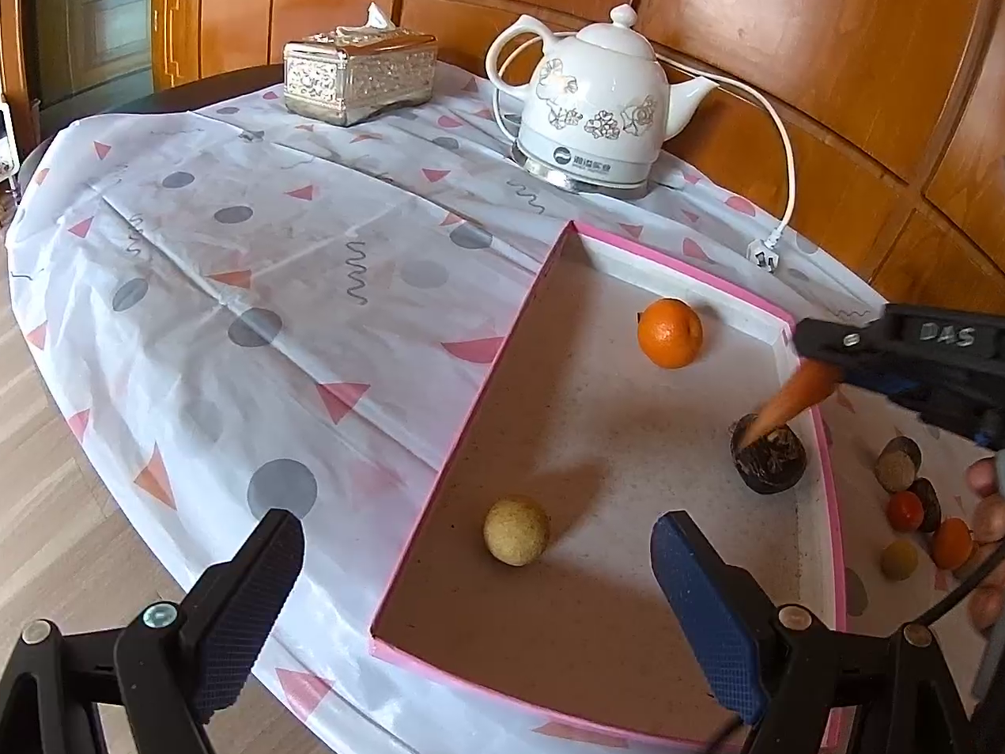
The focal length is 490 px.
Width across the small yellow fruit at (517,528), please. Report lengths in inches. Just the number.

0.9

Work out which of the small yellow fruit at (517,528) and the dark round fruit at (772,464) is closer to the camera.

small yellow fruit

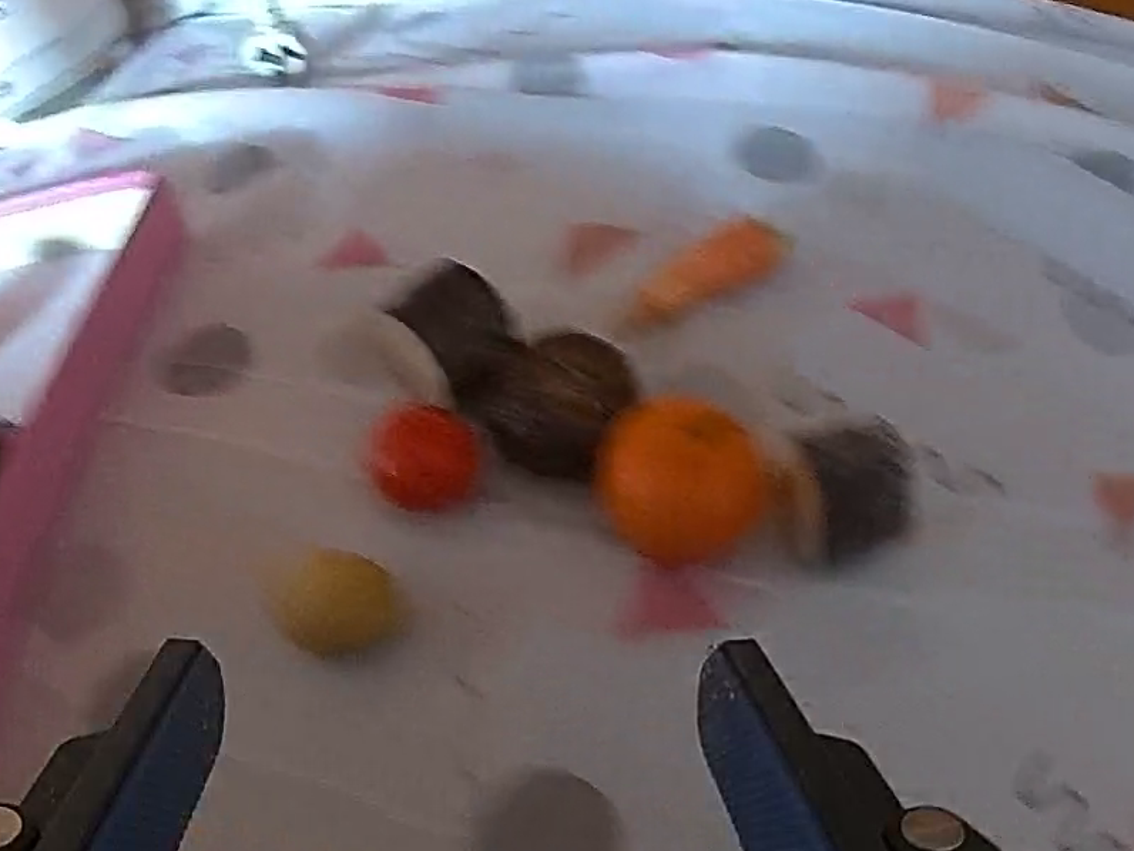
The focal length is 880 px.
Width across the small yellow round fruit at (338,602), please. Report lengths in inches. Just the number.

1.1

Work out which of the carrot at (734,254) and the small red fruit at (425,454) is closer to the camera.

small red fruit

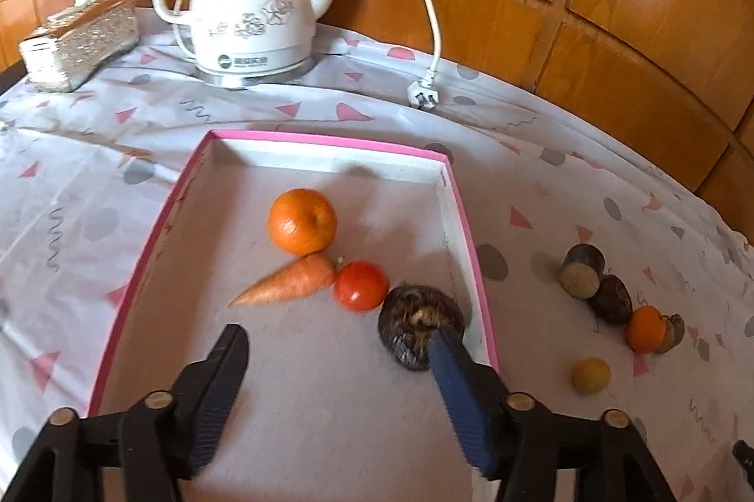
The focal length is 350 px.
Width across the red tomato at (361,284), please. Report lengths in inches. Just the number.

1.1

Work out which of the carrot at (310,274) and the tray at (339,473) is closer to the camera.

tray

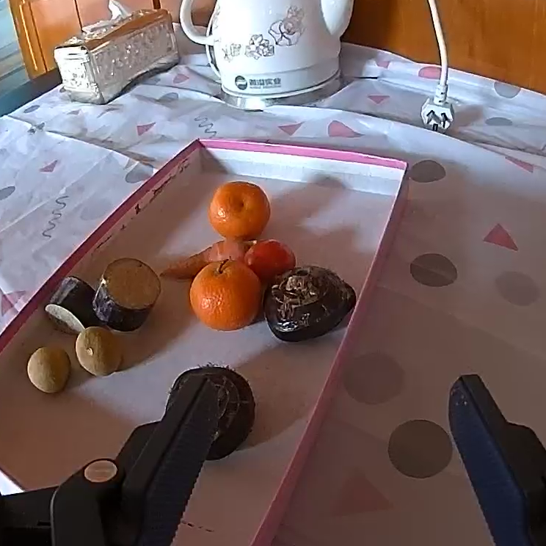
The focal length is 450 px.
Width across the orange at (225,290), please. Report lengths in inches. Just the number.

1.5

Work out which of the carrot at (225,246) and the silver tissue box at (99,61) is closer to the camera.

carrot

